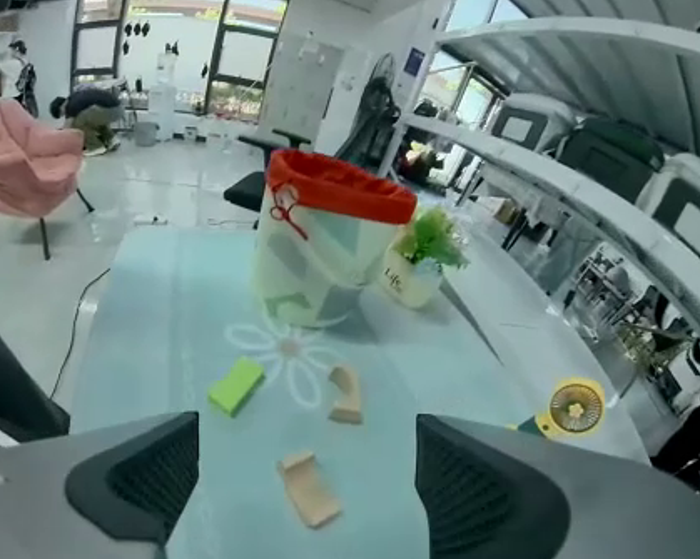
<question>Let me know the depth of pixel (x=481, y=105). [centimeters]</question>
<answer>433.6</answer>
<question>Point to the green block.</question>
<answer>(x=234, y=387)</answer>
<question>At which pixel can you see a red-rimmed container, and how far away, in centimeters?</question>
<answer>(x=336, y=232), 25.5 centimetres</answer>
